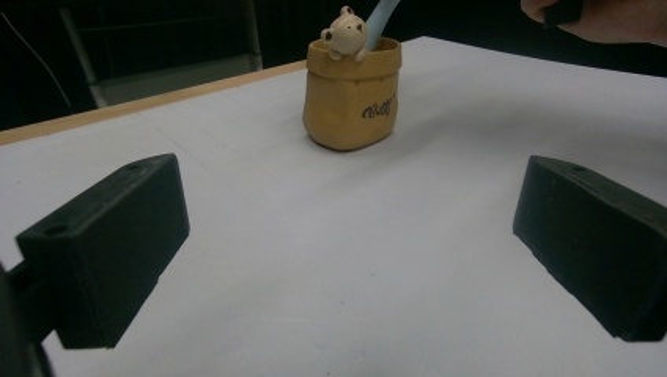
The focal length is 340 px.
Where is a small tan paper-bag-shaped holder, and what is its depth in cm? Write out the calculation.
Location: (351, 106)
Opposite edges: (347, 149), (353, 58)
Size in the image = sqrt((353 - 347)**2 + (149 - 58)**2) = 91 px
Physical size ~ 7.0 cm
Depth = focal length * physical size / size in the image = 340 * 7.0 / 91 = 26.2 cm
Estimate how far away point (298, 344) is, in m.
0.147
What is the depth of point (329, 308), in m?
0.162
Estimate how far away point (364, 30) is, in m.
0.233
